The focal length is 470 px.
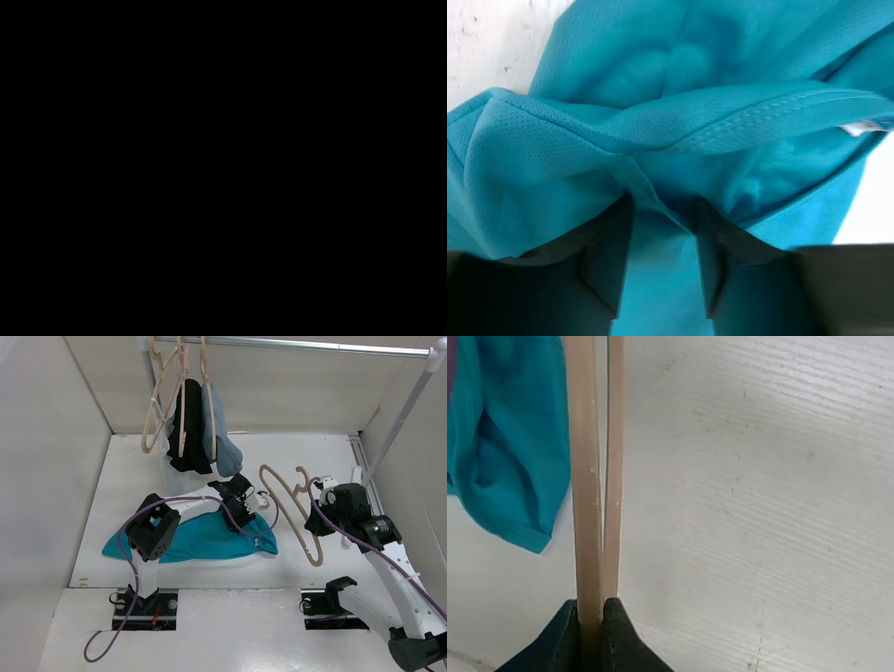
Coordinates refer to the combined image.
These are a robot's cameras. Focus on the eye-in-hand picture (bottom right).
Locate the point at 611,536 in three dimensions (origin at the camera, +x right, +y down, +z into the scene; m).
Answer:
(-0.040, 0.022, 0.318)

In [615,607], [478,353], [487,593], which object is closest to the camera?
[615,607]

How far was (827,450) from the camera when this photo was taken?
0.309 meters

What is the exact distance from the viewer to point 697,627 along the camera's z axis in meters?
0.321

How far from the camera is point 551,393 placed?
30.0cm

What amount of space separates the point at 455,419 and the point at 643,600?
0.565ft

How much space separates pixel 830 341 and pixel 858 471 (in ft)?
0.264

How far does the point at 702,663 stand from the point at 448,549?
0.204m

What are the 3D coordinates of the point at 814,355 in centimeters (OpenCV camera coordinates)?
(8.6, -9.0, 30.6)

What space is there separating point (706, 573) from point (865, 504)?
0.354 feet

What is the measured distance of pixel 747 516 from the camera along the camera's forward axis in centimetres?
31.4

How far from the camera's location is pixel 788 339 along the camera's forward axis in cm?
30.6

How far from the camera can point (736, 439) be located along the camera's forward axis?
312 mm

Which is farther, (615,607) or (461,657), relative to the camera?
(461,657)

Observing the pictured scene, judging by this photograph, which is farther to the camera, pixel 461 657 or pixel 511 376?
pixel 461 657

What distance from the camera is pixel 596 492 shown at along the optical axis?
119mm

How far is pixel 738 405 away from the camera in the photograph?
1.019ft
